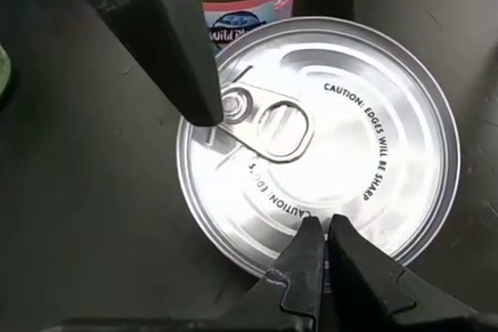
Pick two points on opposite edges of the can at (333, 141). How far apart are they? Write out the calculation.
True size ≈ 8.4 cm
Opposite edges: (177, 154), (455, 132)
Size in the image = sqrt((455 - 177)^2 + (154 - 132)^2) = 279 px
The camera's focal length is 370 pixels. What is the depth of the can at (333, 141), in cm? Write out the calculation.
Depth = focal length * true size / size in the image = 370 * 8.4 / 279 = 11.1 cm
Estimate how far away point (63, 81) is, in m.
0.15
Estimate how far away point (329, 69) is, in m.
0.12
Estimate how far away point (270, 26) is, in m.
0.12
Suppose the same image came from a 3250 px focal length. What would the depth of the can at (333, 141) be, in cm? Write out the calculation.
Depth = focal length * true size / size in the image = 3250 * 8.4 / 279 = 97.8 cm
